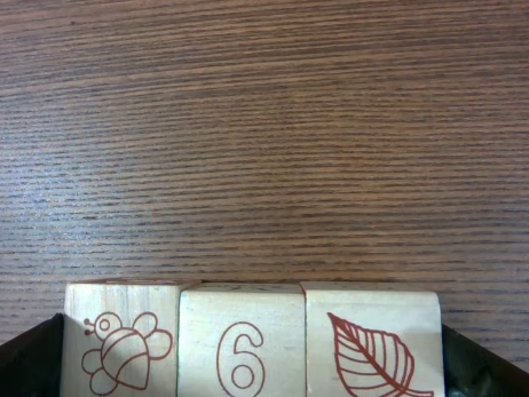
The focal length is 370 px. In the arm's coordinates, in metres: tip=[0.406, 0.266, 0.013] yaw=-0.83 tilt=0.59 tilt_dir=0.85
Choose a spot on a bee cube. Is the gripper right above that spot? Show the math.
Bee cube: at (123, 310)
Going straight down, the gripper lands at: (244, 340)
Gap right in the picture ~ -0.027 m
Gap up in the picture ~ 0.009 m
Picture right, in the arm's axes = (cos(yaw), sin(yaw)) = (cos(-0.83), sin(-0.83)) = (0.675, -0.738)
Picture up, in the arm's axes = (-sin(yaw), cos(yaw)) = (0.738, 0.675)
Move = gap right * picture right + gap up * picture up = -0.027 * (0.675, -0.738) + 0.009 * (0.738, 0.675) = (-0.012, 0.026) m
New position = tip + move = (0.406, 0.266) + (-0.012, 0.026) = (0.394, 0.292) m
Length of the move = sqrt((-0.012)**2 + 0.026**2) = 0.029 m
Lined up (within 0.02 m)? 0.029 >= 0.02, so no
